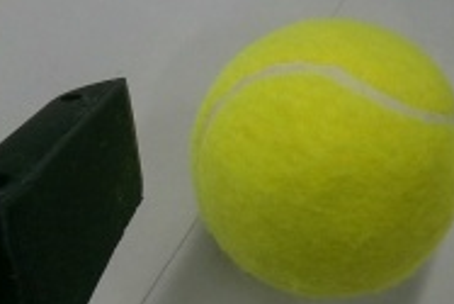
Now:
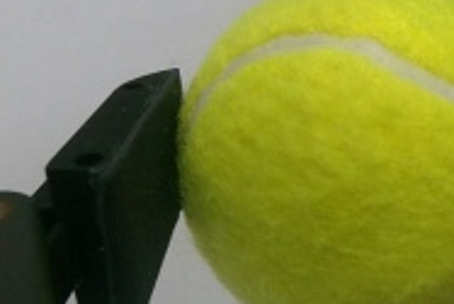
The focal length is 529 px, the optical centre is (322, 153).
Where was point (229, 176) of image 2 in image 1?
moved
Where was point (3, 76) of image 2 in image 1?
out of view
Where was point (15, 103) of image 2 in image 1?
out of view
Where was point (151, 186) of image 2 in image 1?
on the gripper
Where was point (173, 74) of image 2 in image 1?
on the gripper
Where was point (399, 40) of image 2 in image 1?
moved
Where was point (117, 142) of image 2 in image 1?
on the gripper
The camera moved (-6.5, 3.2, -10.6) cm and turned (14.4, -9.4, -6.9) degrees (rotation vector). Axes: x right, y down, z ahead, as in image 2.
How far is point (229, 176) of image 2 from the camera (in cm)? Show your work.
Same point in image 1: it moved, so can't triangulate
Depth ≈ 8.7 cm
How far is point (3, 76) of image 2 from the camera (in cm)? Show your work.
Same point in image 1: out of view, so can't triangulate
Depth ≈ 26.0 cm
